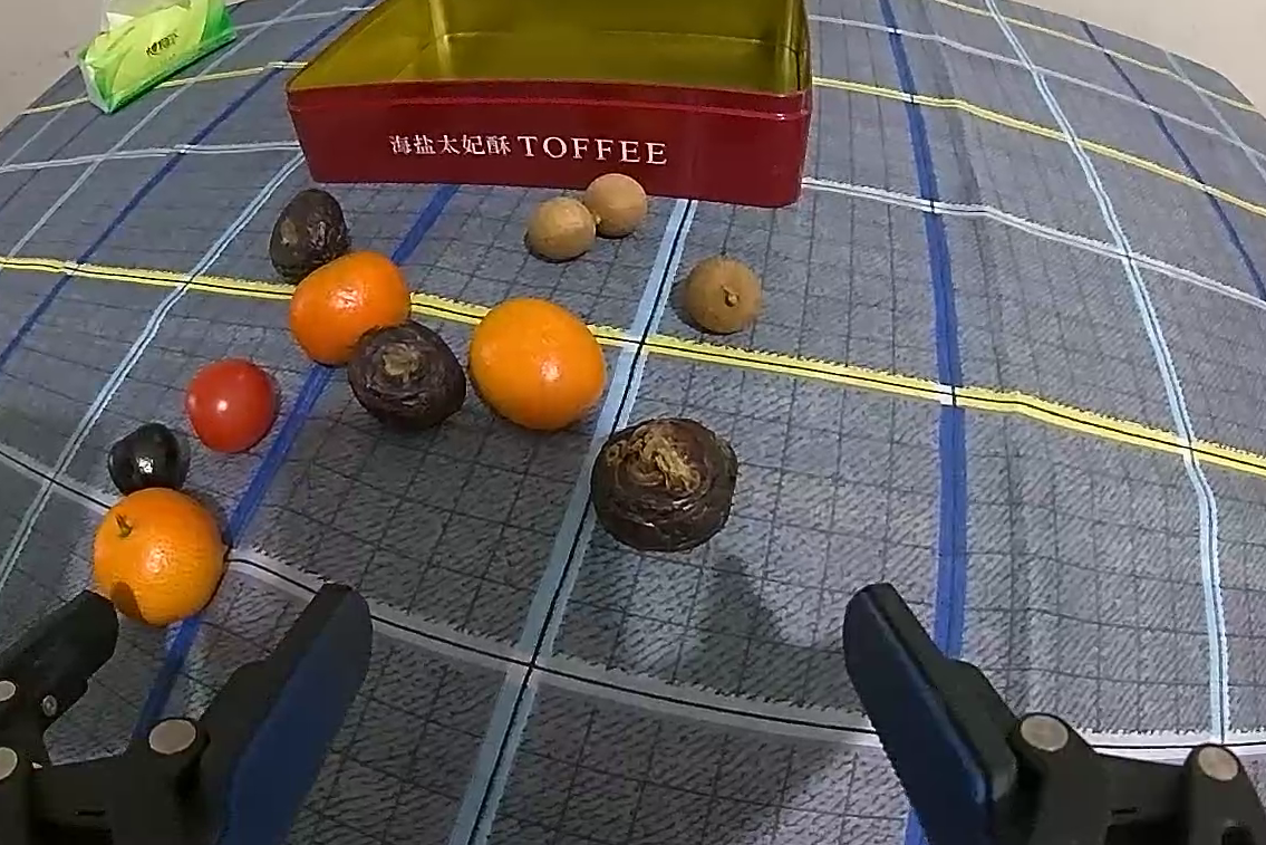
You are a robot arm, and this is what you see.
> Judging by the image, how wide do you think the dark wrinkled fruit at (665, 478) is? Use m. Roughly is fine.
0.04 meters
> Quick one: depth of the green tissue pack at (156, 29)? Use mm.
About 418 millimeters from the camera.
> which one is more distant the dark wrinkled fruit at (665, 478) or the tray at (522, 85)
The tray, I'd say.
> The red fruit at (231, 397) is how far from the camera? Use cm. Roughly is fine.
It's 19 centimeters away.
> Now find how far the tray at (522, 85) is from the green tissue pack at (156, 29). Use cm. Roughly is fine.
Around 43 centimeters.
